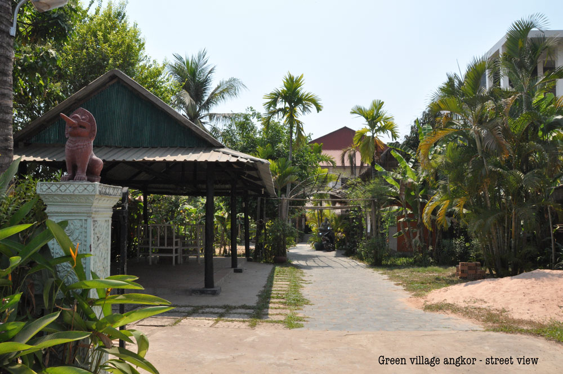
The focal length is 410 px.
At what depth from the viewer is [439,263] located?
14.4 m

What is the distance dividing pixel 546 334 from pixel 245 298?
5029mm

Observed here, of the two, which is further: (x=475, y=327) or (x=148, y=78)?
(x=148, y=78)

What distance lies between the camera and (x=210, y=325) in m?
6.07

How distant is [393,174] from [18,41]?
12.2m

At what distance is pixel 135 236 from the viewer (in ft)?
48.0

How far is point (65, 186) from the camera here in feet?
10.1

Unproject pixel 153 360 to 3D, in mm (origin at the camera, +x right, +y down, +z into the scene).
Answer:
(-1350, 1839, 4375)

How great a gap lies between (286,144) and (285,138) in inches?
14.0

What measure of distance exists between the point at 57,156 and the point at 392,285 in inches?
316

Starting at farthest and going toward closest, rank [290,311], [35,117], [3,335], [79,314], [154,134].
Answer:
[35,117]
[154,134]
[290,311]
[79,314]
[3,335]

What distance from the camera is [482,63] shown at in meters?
10.8

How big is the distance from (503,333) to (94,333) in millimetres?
5274

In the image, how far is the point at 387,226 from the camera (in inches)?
682

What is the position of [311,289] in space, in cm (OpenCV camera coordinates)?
(69, 239, 959)

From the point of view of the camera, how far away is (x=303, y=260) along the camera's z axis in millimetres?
16469

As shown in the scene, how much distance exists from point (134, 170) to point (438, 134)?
28.1 ft

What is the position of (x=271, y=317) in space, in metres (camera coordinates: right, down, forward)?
(-0.16, 2.09, 6.59)

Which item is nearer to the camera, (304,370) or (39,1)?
(304,370)

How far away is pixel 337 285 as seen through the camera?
1025 centimetres

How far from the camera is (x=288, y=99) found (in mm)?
18156

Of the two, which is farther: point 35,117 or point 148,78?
point 148,78

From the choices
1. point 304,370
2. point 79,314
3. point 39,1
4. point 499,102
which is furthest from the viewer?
point 499,102
